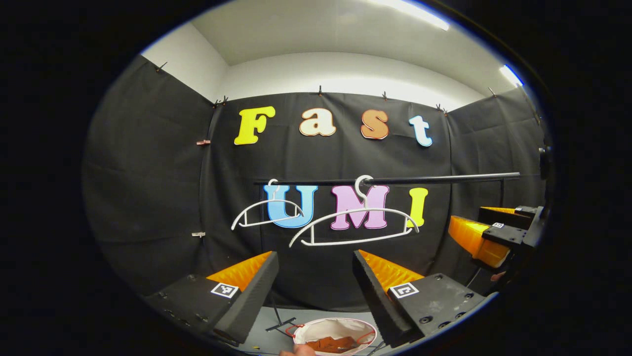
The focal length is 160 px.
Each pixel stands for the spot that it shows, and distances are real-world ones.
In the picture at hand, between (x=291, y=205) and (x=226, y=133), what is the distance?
2.511 ft

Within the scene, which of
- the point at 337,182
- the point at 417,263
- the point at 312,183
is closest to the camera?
the point at 337,182

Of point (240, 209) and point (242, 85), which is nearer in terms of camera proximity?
point (240, 209)

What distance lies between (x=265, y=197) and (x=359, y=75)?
1.377 m

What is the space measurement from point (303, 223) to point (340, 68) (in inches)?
58.97

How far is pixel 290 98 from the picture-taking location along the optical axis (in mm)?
1023

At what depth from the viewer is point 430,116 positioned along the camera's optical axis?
37.60 inches

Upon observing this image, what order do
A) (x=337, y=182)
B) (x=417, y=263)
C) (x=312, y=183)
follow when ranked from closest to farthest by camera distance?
(x=337, y=182), (x=312, y=183), (x=417, y=263)

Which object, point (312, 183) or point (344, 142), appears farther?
point (344, 142)

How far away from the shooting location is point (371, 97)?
100.8 cm

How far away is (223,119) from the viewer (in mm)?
998

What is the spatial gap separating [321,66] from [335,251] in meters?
1.713

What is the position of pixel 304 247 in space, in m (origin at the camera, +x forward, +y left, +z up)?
(0.920, 0.074, -0.482)

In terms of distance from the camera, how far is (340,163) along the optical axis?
972 millimetres

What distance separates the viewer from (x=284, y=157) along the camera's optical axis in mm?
978

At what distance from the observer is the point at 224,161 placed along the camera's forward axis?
38.03 inches

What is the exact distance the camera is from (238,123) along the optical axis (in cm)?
99.6

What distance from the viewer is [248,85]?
1070 millimetres

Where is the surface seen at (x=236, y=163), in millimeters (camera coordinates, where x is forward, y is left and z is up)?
(968, 540, 135)

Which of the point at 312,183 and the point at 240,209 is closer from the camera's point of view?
the point at 312,183

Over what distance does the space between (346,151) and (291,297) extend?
4.277ft

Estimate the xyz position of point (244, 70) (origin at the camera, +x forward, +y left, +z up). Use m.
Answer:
(1.103, 0.729, 1.281)

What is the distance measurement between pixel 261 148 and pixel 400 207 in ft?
3.310
